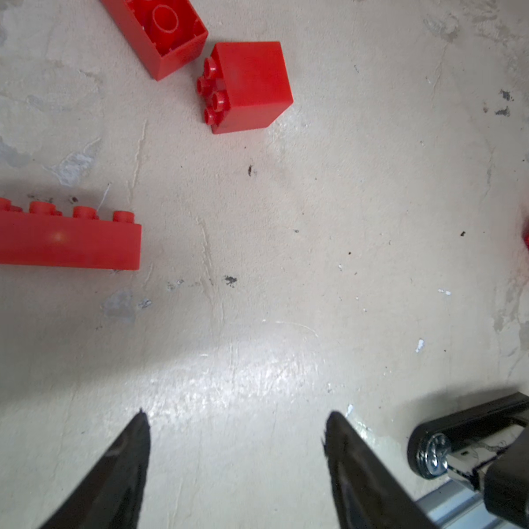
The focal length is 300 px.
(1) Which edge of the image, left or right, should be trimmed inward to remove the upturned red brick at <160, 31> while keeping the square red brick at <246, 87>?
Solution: left
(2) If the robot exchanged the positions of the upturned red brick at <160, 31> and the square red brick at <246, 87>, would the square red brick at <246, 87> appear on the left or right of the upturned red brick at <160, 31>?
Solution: left
